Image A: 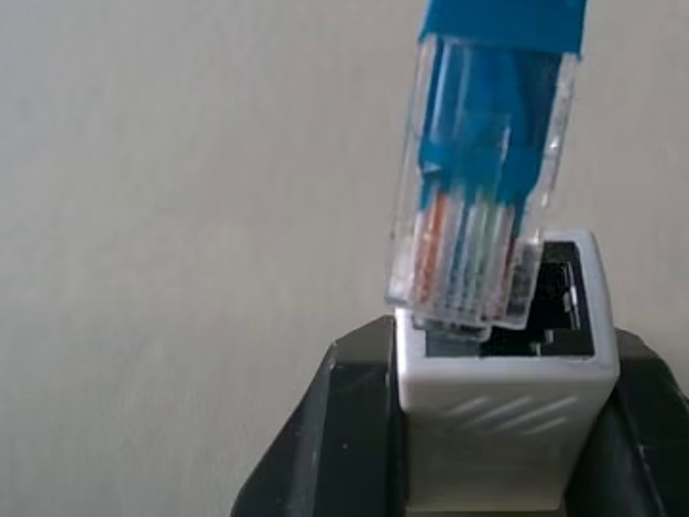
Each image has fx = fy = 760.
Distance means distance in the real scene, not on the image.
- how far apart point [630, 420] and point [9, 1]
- Approximately 5.7 inches.
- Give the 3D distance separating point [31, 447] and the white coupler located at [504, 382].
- I'd say 2.6 inches.
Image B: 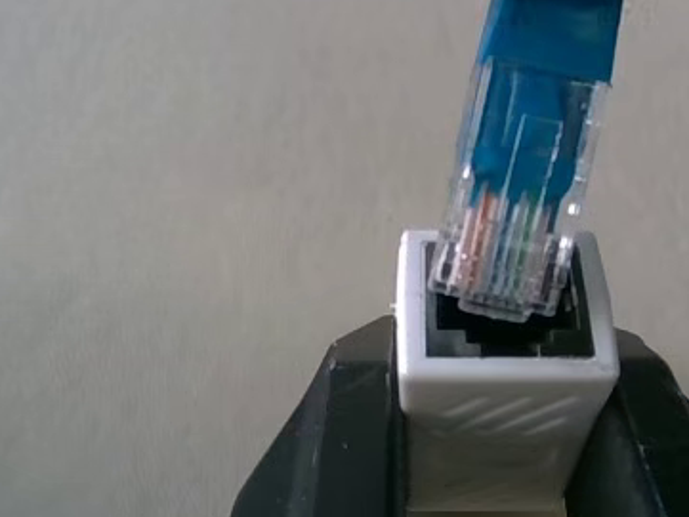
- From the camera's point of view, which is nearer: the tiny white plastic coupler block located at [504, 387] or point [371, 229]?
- It's the tiny white plastic coupler block located at [504, 387].
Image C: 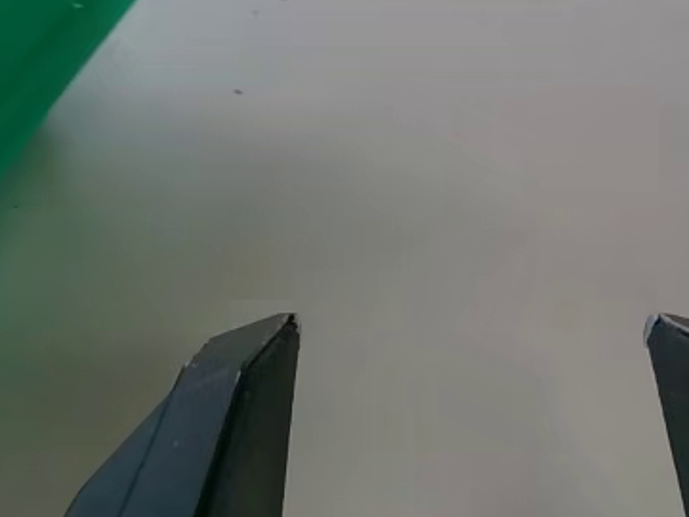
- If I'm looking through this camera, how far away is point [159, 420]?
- Looks like 2.8 inches.
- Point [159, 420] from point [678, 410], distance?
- It comes to 2.4 inches.
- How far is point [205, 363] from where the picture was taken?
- I'd estimate 3.2 inches.
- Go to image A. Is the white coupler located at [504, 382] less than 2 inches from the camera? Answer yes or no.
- no
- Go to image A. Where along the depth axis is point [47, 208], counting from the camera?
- The camera is 4.9 inches from point [47, 208].
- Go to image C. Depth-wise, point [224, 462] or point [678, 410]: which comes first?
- Looks like point [224, 462].
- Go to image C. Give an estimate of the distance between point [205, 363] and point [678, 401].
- 2.2 inches or so.
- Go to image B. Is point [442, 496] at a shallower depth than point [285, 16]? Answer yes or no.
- yes
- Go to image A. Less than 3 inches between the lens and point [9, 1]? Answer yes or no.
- no
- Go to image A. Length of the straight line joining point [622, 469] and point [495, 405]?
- 0.5 inches
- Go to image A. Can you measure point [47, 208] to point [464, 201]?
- Estimated: 3.3 inches.
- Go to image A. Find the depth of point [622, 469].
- It's about 2.6 inches away.
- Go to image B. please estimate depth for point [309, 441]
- It's about 2.6 inches away.
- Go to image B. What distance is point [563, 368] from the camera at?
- Maybe 2.7 inches.
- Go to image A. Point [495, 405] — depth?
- 2.8 inches from the camera.
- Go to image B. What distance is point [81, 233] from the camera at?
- Close to 4.7 inches.
